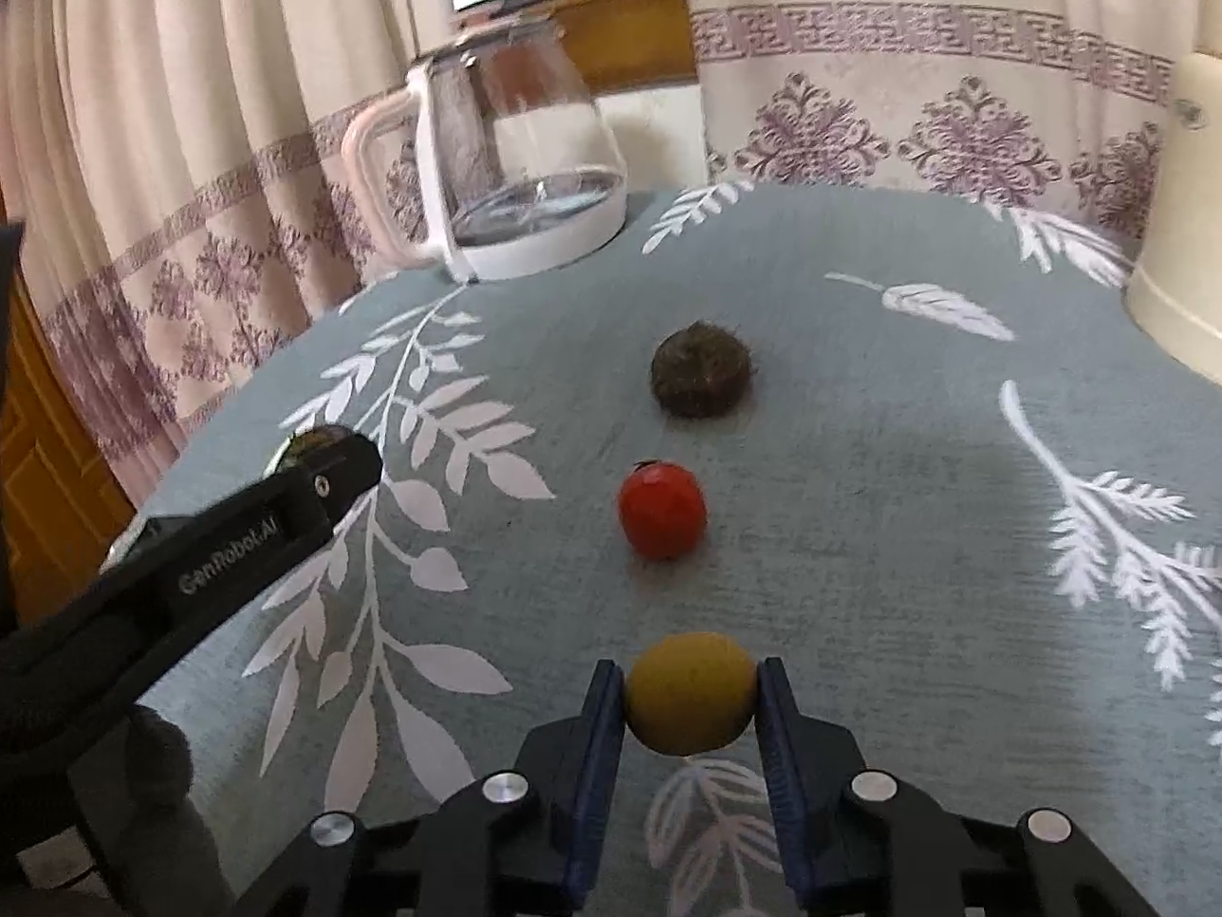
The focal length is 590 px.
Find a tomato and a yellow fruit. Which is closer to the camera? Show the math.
Tomato: at (660, 510), depth: about 17.6 cm
Yellow fruit: at (689, 692), depth: about 10.7 cm
Comparison: 10.7 < 17.6
Answer: yellow fruit
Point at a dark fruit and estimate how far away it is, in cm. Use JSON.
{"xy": [701, 369], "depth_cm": 22.6}
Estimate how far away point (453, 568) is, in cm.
19.9
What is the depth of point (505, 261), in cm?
36.8
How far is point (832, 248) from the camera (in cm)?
33.0
